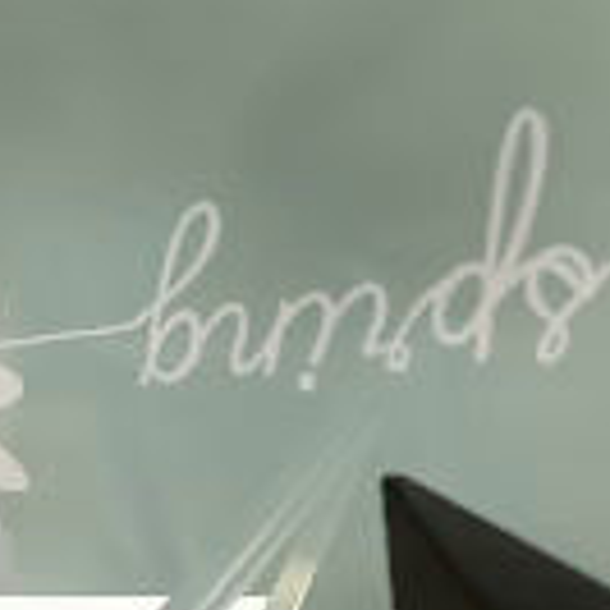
Input: Is it the spot at (x=89, y=589) or the spot at (x=190, y=126) that's farther from the camera?
a: the spot at (x=89, y=589)
b: the spot at (x=190, y=126)
Output: a
Input: Depth estimate for the spot at (x=75, y=314), please.
a: 361 millimeters
b: 162 millimeters
c: 109 millimeters
d: 242 millimeters
Output: d
Input: Can you measure the spot at (x=415, y=263) to the spot at (x=470, y=479)?
a: 79 millimeters
b: 45 millimeters
c: 239 millimeters
d: 137 millimeters
Output: b
